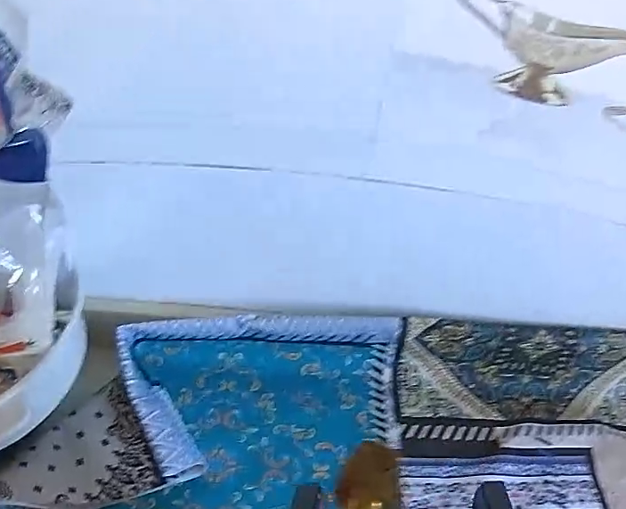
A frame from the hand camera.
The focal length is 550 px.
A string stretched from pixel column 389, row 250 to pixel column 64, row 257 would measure 24.2 cm.
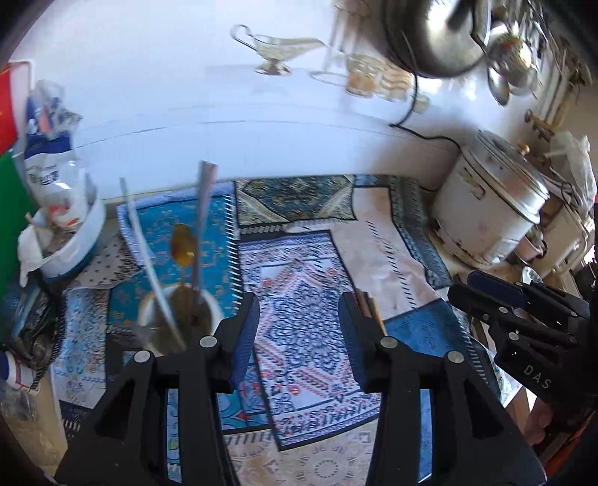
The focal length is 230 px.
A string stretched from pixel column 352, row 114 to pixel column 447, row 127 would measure 24.3 cm.
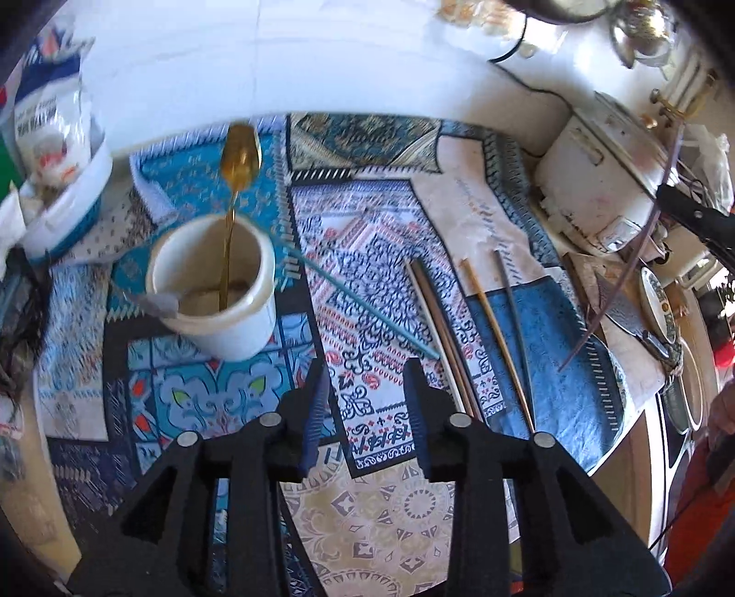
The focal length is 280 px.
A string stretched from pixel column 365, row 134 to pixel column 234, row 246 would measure 28.8 cm.
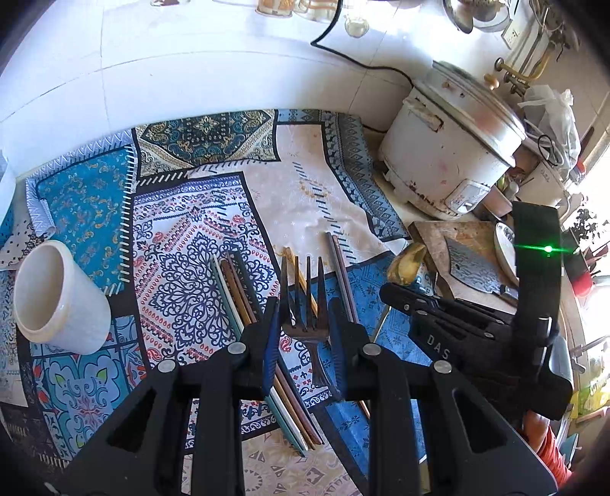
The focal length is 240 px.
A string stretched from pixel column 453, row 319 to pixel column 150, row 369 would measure 26.1 cm.
